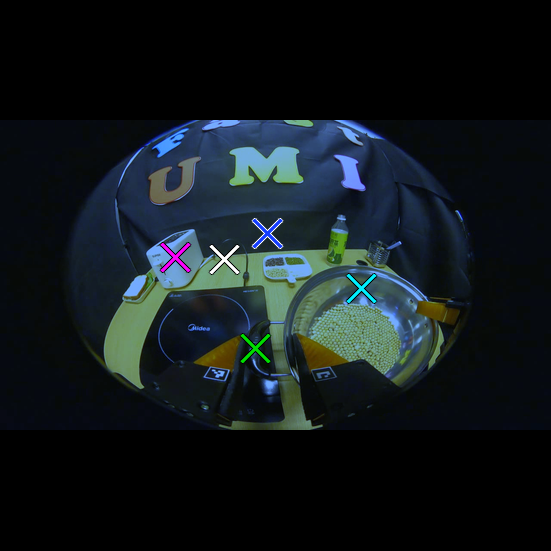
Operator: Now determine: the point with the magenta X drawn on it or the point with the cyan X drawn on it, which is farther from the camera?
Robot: The point with the magenta X drawn on it.
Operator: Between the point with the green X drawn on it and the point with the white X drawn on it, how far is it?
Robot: About 50.6 centimeters.
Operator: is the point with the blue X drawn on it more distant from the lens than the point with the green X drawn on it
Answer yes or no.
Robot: Yes.
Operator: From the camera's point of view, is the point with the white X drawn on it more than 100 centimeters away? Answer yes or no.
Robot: No.
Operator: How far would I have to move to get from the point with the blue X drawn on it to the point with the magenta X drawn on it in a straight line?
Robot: About 41.6 centimeters.
